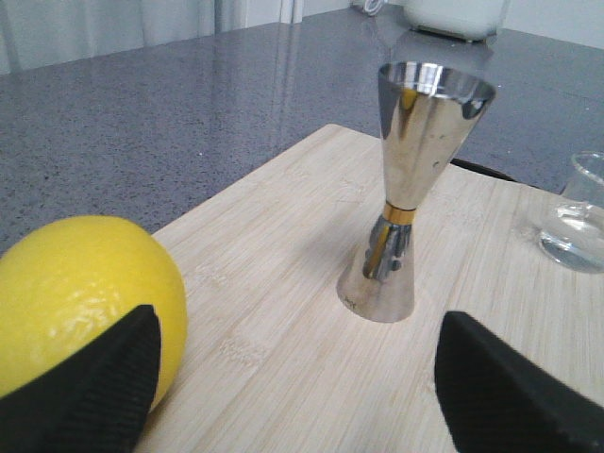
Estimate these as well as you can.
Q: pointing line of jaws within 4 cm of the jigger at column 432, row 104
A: No.
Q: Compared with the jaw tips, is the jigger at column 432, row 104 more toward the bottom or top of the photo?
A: Top.
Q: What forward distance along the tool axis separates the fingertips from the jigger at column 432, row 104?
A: Approx. 2.9 in.
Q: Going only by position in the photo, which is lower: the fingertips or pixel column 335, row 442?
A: Pixel column 335, row 442.
